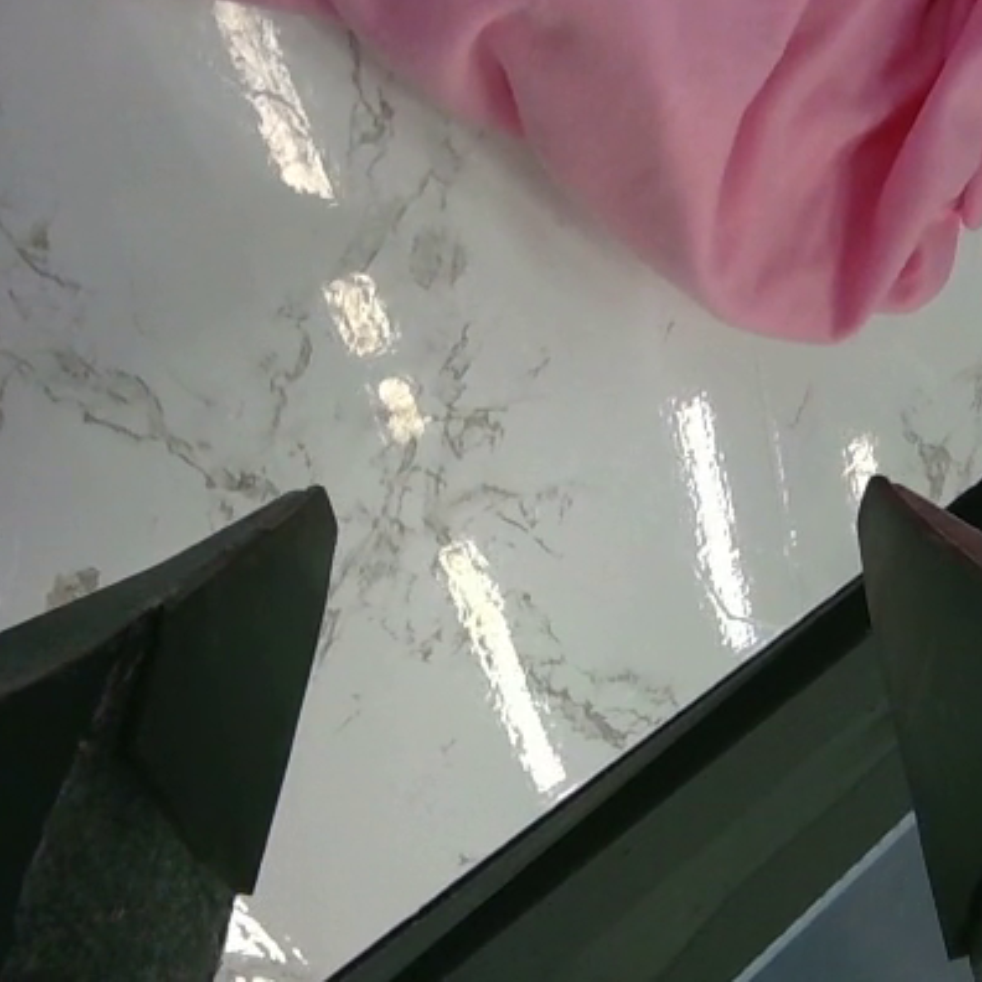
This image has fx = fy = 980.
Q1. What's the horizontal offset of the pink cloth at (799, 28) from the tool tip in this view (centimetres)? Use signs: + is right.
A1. 4.7

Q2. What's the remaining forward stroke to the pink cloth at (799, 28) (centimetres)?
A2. 12.2

